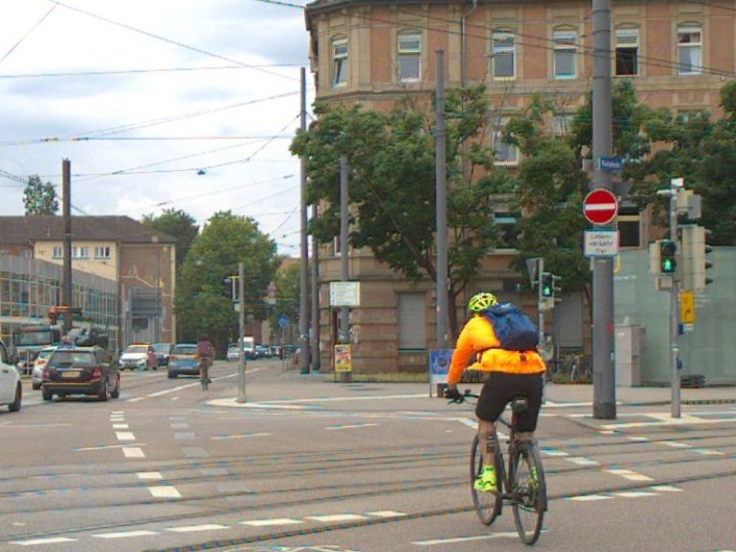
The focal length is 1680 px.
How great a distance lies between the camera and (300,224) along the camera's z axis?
243ft

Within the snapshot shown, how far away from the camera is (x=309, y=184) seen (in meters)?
63.5

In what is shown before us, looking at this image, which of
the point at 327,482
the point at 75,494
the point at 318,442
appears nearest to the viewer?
the point at 75,494

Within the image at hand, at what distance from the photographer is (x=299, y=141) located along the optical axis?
65.4 meters

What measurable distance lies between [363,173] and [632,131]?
10249mm

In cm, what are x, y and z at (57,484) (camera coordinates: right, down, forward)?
(-307, 198, 1642)

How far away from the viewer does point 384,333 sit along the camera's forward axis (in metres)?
72.7

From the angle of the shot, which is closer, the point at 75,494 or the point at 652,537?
the point at 652,537

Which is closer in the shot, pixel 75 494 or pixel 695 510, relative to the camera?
pixel 695 510

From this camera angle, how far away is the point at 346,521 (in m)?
13.0

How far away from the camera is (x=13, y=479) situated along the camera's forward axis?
56.7ft

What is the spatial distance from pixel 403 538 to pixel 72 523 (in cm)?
268

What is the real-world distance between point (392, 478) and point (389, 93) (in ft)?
186

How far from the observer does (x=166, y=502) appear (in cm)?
1490

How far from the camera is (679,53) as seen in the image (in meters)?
77.3

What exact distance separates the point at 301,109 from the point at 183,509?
6119cm

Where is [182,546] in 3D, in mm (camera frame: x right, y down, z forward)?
(-1253, 1745, 11306)

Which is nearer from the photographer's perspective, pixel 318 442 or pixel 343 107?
pixel 318 442

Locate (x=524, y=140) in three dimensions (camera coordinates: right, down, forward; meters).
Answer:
(6.03, -5.07, 67.15)

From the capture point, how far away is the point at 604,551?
11747mm

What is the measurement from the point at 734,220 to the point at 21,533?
179 feet

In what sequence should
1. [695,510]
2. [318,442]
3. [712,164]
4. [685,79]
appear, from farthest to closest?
[685,79] > [712,164] > [318,442] > [695,510]

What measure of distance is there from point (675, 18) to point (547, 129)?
22.9 ft
